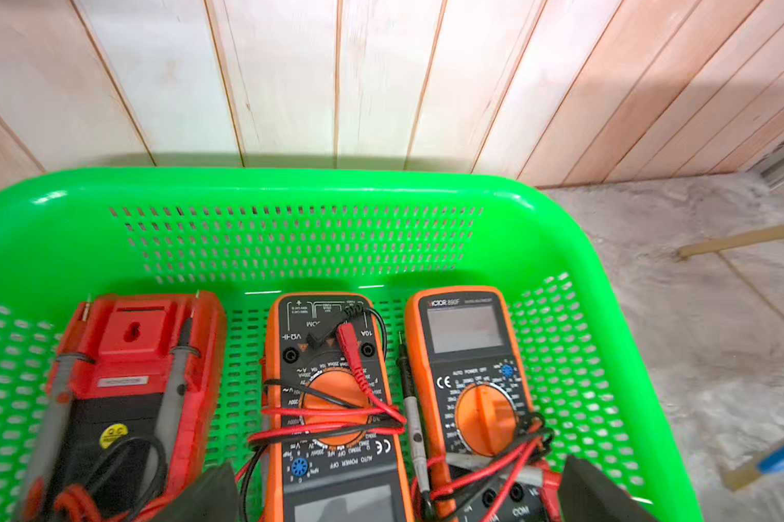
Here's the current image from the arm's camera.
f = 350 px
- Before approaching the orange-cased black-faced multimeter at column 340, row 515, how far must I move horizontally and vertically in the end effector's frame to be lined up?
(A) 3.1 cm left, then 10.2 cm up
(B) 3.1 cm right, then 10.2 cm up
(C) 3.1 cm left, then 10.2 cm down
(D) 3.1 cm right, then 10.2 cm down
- (C)
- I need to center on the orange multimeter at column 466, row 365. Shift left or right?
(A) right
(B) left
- (A)
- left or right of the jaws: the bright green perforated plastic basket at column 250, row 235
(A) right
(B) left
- (B)
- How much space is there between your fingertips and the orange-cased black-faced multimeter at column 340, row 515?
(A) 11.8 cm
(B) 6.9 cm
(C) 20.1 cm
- (A)
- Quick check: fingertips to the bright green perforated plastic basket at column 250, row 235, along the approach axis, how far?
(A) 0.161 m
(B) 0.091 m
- (A)
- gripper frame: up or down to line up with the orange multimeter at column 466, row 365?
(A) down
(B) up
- (A)
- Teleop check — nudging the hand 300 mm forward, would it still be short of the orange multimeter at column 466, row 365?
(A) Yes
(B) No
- (B)
